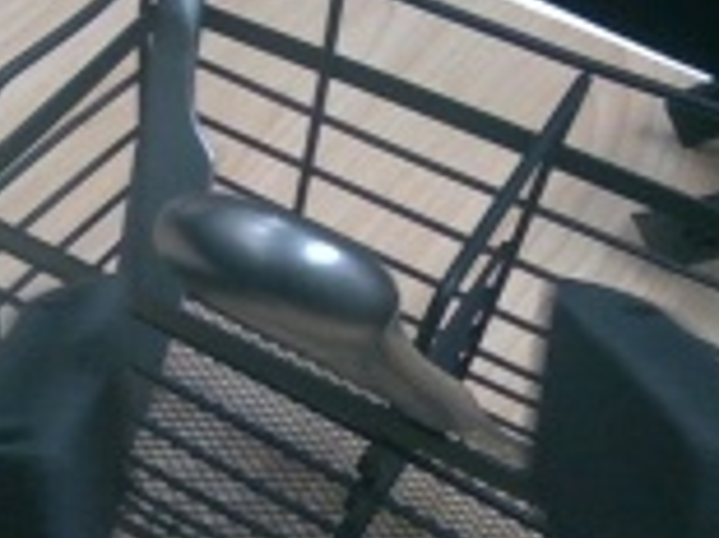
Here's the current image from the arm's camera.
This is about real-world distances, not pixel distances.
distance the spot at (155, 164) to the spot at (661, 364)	163 millimetres
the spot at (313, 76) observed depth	444 millimetres
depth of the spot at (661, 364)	90 millimetres
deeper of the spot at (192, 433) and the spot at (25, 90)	the spot at (25, 90)
